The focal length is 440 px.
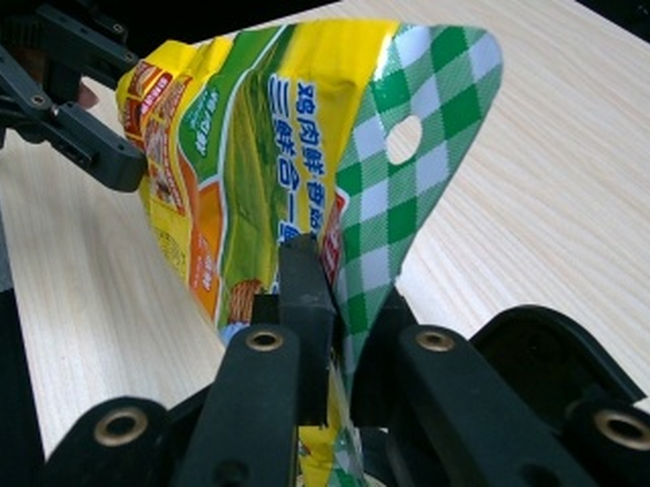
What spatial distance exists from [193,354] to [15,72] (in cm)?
17.0

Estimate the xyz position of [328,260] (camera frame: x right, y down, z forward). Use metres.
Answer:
(0.000, 0.003, 0.089)

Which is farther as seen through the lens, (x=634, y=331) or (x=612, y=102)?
(x=612, y=102)

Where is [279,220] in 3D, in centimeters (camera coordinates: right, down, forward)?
(-1.2, -0.6, 11.4)

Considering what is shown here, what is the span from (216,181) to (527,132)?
1.046 feet

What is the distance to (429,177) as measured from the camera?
0.07m

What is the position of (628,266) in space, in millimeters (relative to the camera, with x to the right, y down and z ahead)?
(201, 16, 312)

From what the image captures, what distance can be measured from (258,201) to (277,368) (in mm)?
66

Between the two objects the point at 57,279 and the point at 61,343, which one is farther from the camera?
the point at 57,279

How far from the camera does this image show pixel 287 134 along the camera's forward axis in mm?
92

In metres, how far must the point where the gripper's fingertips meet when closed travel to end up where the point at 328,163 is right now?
0.04

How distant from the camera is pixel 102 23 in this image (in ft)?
0.70

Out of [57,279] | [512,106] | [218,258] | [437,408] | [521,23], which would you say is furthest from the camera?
[521,23]

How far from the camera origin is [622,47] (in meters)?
0.45

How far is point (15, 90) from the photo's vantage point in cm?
16.1

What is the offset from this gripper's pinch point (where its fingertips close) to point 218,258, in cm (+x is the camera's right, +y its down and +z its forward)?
(-3.9, -0.1, 5.1)

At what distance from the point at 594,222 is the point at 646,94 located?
0.562ft

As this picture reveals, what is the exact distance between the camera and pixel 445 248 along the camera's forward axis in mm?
311

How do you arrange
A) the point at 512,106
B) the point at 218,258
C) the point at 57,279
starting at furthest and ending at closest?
the point at 512,106, the point at 57,279, the point at 218,258

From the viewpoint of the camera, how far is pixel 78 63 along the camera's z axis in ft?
0.68

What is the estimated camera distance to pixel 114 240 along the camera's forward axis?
29.6 centimetres

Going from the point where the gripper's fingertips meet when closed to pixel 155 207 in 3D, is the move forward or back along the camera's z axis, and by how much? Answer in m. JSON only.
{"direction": "forward", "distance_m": 0.084}

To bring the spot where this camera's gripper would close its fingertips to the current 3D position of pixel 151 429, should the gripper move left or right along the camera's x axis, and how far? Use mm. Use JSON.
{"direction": "left", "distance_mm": 20}

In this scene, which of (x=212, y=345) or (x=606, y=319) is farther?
(x=606, y=319)

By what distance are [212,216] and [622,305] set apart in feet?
0.89

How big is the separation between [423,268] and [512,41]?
0.29 metres

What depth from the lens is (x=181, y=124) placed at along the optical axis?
0.15 metres
